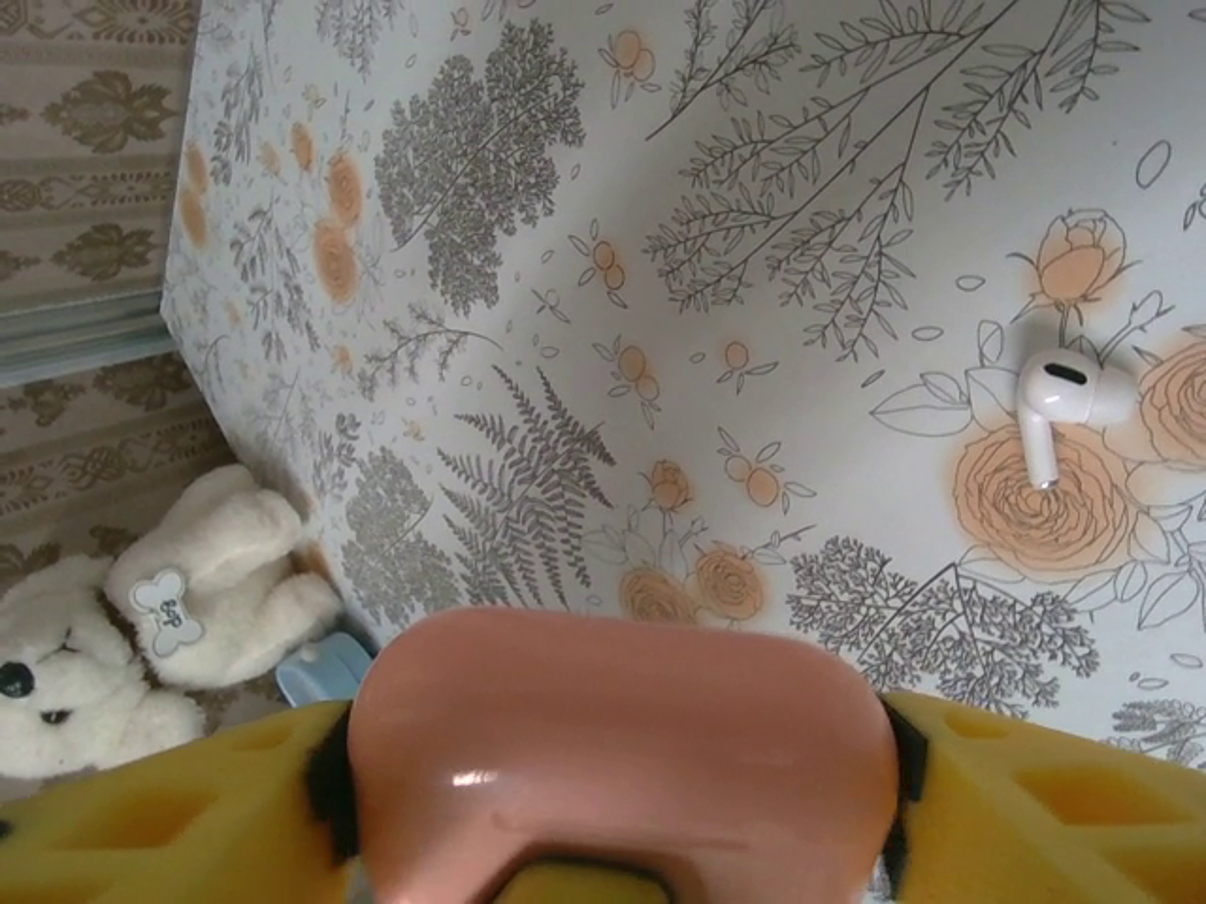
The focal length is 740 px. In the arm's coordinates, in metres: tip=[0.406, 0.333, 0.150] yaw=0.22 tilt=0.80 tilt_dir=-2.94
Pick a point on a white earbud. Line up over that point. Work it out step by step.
White earbud: at (1065, 387)
Going straight down, the gripper lands at: (617, 731)
Error right in the picture ≈ 0.015 m
Error up in the picture ≈ 0.019 m
Picture right, in the arm's axes = (cos(yaw), sin(yaw)) = (cos(0.22), sin(0.22)) = (0.976, 0.218)
Picture up, in the arm's axes = (-sin(yaw), cos(yaw)) = (-0.218, 0.976)
Move = error right * picture right + error up * picture up = 0.015 * (0.976, 0.218) + 0.019 * (-0.218, 0.976) = (0.010, 0.022) m
Target = tip + move = (0.406, 0.333) + (0.010, 0.022) = (0.416, 0.355) m
Distance to move = sqrt(0.010^2 + 0.022^2) = 0.024 m
Lined up before moving (within 0.02 m)? 0.024 >= 0.02, so no
